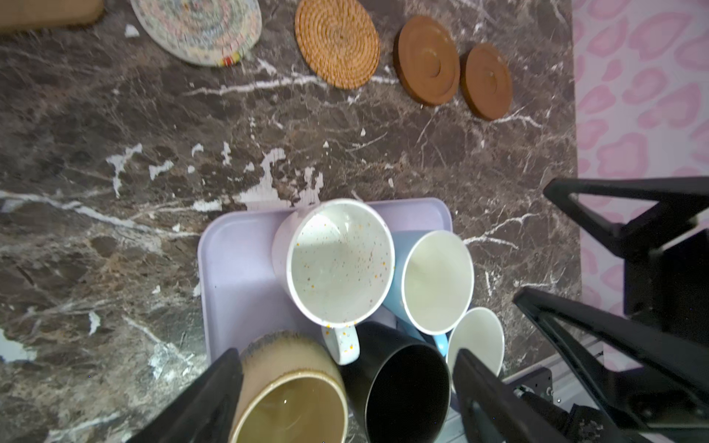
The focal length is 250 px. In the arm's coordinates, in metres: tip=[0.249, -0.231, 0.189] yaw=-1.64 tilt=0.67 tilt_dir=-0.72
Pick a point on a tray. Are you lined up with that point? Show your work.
Tray: pixel (249, 308)
Going straight down, the gripper lands at: (267, 284)
Error right in the picture ≈ -0.016 m
Error up in the picture ≈ -0.020 m
Picture right, in the arm's axes = (cos(yaw), sin(yaw)) = (cos(-1.64), sin(-1.64)) = (-0.069, -0.998)
Picture up, in the arm's axes = (-sin(yaw), cos(yaw)) = (0.998, -0.069)
Move = error right · picture right + error up · picture up = -0.016 · (-0.069, -0.998) + (-0.020) · (0.998, -0.069) = (-0.019, 0.017) m
New position = tip + move = (0.249, -0.231) + (-0.019, 0.017) = (0.230, -0.214) m
Length of the move = √((-0.019)² + 0.017²) = 0.025 m
Lined up (within 0.02 m)? 0.025 ≥ 0.02, so no
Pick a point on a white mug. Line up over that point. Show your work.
White mug: pixel (333, 243)
Going straight down, the gripper lands at: (267, 284)
Error right in the picture ≈ 0.071 m
Error up in the picture ≈ 0.038 m
Picture right, in the arm's axes = (cos(yaw), sin(yaw)) = (cos(-1.64), sin(-1.64)) = (-0.069, -0.998)
Picture up, in the arm's axes = (-sin(yaw), cos(yaw)) = (0.998, -0.069)
Move = error right · picture right + error up · picture up = 0.071 · (-0.069, -0.998) + 0.038 · (0.998, -0.069) = (0.033, -0.073) m
New position = tip + move = (0.249, -0.231) + (0.033, -0.073) = (0.282, -0.304) m
Length of the move = √(0.033² + (-0.073)²) = 0.080 m
Lined up to begin with (within 0.02 m)? 0.080 ≥ 0.02, so no
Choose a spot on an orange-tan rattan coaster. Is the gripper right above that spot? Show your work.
Orange-tan rattan coaster: pixel (336, 33)
Going straight down, the gripper lands at: (267, 284)
Error right in the picture ≈ 0.072 m
Error up in the picture ≈ 0.266 m
Picture right, in the arm's axes = (cos(yaw), sin(yaw)) = (cos(-1.64), sin(-1.64)) = (-0.069, -0.998)
Picture up, in the arm's axes = (-sin(yaw), cos(yaw)) = (0.998, -0.069)
Move = error right · picture right + error up · picture up = 0.072 · (-0.069, -0.998) + 0.266 · (0.998, -0.069) = (0.261, -0.090) m
New position = tip + move = (0.249, -0.231) + (0.261, -0.090) = (0.510, -0.321) m
Length of the move = √(0.261² + (-0.090)²) = 0.276 m
Lined up (within 0.02 m)? 0.276 ≥ 0.02, so no
